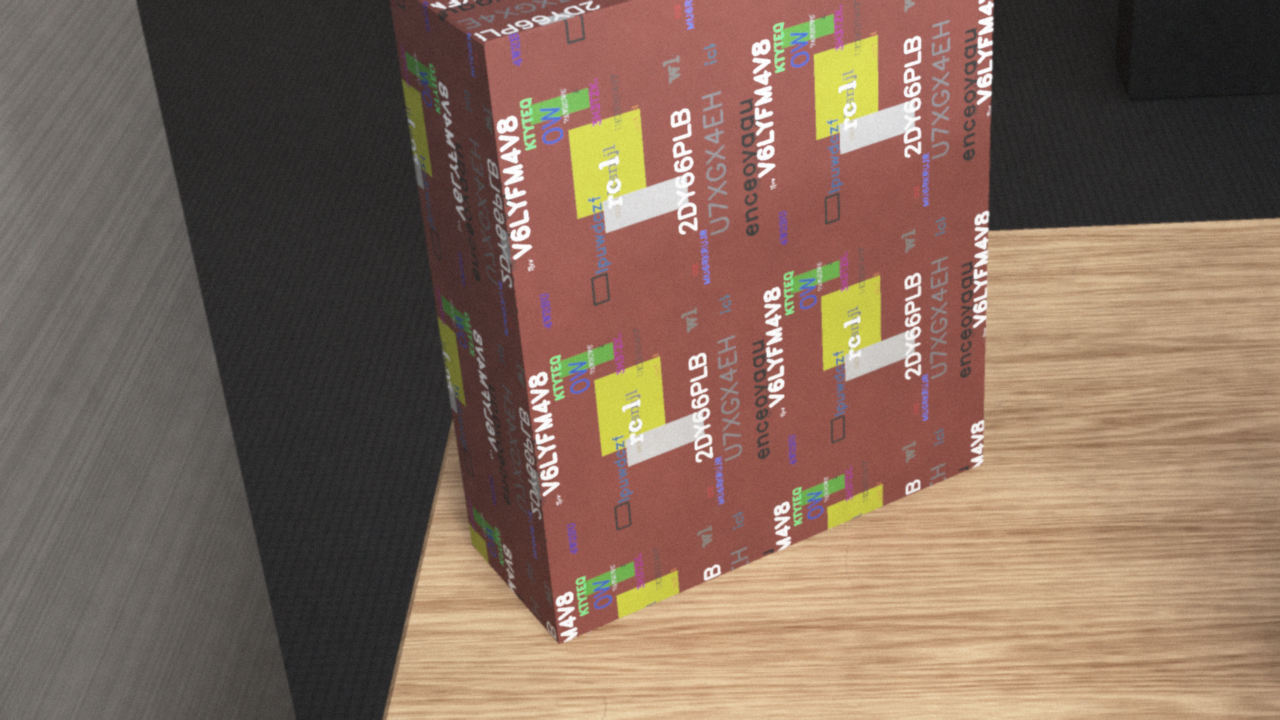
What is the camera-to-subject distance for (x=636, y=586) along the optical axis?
2.070 feet

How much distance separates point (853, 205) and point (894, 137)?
2.5 centimetres

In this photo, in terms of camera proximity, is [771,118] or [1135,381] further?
[1135,381]

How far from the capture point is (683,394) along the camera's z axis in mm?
605

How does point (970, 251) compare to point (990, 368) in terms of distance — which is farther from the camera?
point (990, 368)

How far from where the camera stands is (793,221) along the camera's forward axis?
59.8 cm

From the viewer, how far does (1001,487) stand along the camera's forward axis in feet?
2.23

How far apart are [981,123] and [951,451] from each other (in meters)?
0.12

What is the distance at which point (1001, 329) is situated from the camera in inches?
30.32

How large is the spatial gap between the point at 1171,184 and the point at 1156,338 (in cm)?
165.0

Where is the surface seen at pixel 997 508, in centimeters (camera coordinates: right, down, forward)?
(12.4, 5.1, 67.0)

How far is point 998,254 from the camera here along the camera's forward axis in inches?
32.35

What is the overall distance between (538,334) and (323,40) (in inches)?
96.75

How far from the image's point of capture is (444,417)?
2014 mm

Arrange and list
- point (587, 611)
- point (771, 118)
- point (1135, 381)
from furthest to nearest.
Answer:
point (1135, 381) → point (587, 611) → point (771, 118)

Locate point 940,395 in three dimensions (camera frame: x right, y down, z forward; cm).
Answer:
(10.3, 1.2, 66.5)

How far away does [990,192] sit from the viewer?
2.35 metres

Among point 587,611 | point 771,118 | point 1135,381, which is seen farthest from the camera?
point 1135,381

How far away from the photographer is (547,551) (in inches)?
23.81

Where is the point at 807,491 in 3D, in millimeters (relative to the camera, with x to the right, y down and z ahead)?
(56, 44, 652)

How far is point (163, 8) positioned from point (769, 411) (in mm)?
2668

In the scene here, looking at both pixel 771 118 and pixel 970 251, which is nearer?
pixel 771 118
